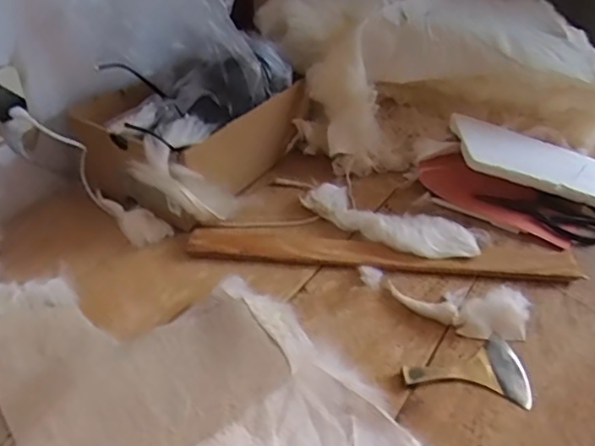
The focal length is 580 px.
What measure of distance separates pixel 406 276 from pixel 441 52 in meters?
0.399

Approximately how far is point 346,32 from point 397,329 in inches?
19.46

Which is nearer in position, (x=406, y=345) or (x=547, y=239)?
(x=406, y=345)

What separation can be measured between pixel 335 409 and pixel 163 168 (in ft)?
1.144

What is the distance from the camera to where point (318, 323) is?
2.174 ft

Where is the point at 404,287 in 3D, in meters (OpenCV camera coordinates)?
(0.133, 0.080, 0.706)

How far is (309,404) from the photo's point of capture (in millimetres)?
565

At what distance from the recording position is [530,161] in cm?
91.2

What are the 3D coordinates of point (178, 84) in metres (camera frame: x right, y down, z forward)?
(-0.174, -0.205, 0.861)

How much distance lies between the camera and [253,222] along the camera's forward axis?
0.789m

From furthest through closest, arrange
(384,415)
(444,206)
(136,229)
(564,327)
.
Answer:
(444,206)
(136,229)
(564,327)
(384,415)

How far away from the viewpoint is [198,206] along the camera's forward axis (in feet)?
2.464

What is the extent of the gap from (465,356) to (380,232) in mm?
204

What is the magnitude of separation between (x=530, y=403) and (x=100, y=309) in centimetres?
47.7

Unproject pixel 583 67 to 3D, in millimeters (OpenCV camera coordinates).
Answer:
(476, -260, 922)

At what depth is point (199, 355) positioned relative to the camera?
1.885 ft

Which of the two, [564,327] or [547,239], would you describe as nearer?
[564,327]

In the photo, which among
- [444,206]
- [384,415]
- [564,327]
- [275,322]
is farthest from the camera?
[444,206]

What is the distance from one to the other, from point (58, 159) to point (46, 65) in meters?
0.129

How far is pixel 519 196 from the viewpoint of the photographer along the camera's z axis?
0.831m

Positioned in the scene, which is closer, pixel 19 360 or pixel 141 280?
pixel 19 360

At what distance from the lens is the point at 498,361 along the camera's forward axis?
620mm

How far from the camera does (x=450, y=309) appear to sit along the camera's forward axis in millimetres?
658
